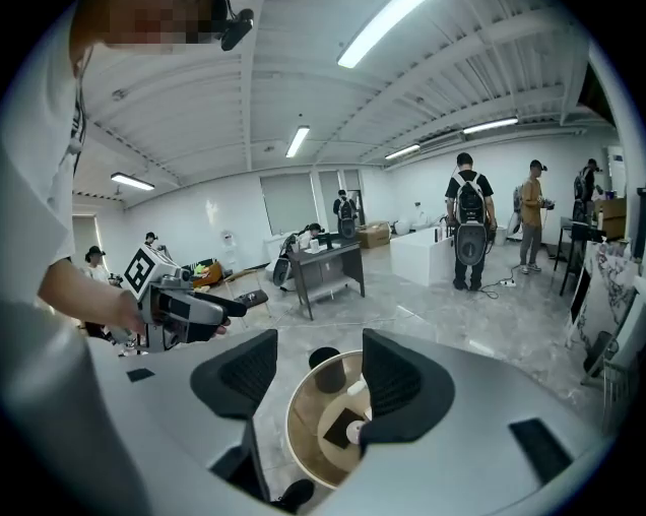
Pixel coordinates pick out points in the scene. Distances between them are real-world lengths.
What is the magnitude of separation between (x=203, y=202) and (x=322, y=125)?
3.496 m

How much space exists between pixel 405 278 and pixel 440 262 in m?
0.564

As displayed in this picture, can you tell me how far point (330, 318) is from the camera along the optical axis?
1.698m

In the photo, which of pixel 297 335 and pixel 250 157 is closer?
pixel 297 335

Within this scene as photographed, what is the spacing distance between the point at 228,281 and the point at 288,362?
3.742 ft

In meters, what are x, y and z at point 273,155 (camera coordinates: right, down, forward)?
(-1.269, -2.646, 3.408)

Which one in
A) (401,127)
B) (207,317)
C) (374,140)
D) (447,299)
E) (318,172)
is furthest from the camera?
(318,172)

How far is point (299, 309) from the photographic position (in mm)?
1988

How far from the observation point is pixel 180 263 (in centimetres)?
325.7

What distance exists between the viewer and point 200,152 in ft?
7.042

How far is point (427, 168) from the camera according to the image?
3.919 m

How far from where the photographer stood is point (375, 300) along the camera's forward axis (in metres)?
1.867

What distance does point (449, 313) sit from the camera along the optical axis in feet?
4.210

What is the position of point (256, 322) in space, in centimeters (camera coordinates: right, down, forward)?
(-86.2, 84.6, 182.0)

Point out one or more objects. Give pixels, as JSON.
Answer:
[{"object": "container", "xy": [357, 431]}, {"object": "table", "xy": [300, 425]}]

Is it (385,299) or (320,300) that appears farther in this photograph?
(320,300)

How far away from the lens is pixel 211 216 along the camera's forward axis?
3473 millimetres

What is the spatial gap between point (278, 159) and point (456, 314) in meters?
4.924
